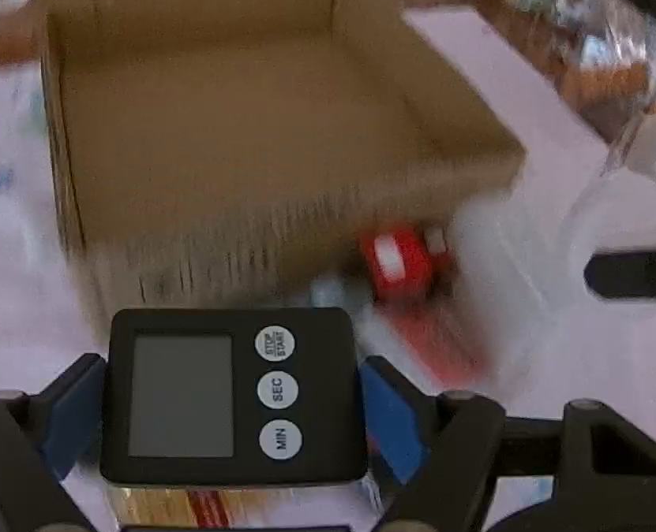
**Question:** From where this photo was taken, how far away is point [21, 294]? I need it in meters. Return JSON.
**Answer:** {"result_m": 0.295}

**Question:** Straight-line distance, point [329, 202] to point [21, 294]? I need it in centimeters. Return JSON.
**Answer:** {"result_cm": 17.7}

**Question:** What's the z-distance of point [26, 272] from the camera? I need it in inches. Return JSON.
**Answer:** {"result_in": 12.0}

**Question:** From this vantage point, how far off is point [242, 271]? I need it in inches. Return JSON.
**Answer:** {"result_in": 11.2}

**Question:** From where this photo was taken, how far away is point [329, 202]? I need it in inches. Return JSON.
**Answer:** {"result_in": 10.7}

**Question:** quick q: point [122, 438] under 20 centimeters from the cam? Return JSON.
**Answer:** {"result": true}

